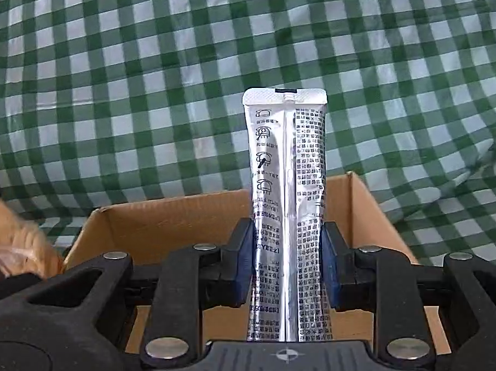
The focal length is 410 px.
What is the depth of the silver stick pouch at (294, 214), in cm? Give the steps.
Real size ≈ 2.2 cm
Opposite edges: (252, 215), (323, 214)
Size in pixels = √((323 - 252)² + (215 - 214)²) = 71 px
Distance from the camera = focal length × real size / size in pixels = 410 × 2.2 / 71 = 12.7 cm
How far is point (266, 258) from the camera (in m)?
0.118
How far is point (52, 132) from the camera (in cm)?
57.2
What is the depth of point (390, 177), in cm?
58.7
